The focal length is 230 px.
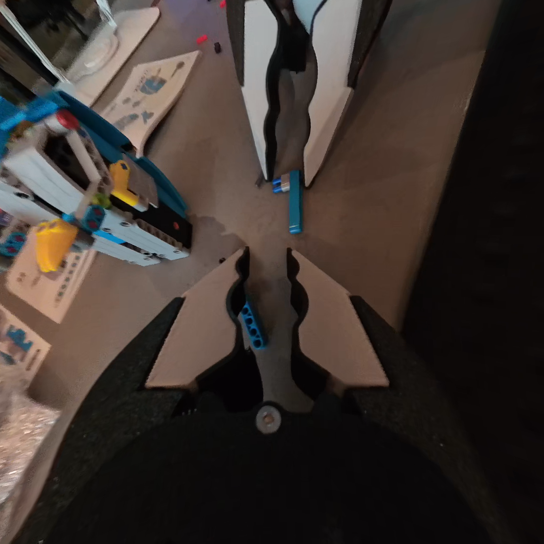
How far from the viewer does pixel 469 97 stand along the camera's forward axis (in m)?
0.160

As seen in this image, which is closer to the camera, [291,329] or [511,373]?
[511,373]

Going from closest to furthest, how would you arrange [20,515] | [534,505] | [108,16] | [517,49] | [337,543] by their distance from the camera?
[337,543] → [534,505] → [517,49] → [20,515] → [108,16]

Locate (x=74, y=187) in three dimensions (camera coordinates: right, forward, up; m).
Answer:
(-0.103, 0.119, 0.044)

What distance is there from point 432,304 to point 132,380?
133 mm

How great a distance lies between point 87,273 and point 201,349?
0.243 meters

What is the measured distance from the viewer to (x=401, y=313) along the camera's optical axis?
135 mm

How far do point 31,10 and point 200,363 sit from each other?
281.7 cm

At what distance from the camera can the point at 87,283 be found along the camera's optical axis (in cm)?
23.6

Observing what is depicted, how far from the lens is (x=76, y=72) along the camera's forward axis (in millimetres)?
410

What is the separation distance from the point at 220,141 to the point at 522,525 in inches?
12.15

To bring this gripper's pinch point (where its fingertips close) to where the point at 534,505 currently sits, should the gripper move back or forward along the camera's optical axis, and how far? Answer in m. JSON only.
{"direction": "back", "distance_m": 0.069}

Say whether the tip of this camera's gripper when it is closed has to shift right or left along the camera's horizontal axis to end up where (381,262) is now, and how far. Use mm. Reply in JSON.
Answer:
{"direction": "right", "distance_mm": 71}

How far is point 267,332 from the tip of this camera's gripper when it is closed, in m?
0.057

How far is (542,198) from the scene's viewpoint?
111 mm

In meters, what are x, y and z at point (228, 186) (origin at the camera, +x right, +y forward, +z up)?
(-0.041, 0.213, 0.080)

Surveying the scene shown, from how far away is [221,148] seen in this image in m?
0.231

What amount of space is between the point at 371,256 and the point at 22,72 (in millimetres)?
4090

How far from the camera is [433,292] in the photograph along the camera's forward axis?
0.120 m

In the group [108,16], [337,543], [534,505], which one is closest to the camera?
[337,543]

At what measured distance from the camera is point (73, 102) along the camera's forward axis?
12.2 centimetres

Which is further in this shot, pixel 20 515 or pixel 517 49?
pixel 20 515

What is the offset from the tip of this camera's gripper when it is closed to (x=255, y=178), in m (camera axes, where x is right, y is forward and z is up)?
(-0.014, 0.052, 0.069)

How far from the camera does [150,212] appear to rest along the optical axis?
166mm

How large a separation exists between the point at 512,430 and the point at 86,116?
256 millimetres

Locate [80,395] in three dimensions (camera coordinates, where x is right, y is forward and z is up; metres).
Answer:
(-0.162, 0.194, -0.105)
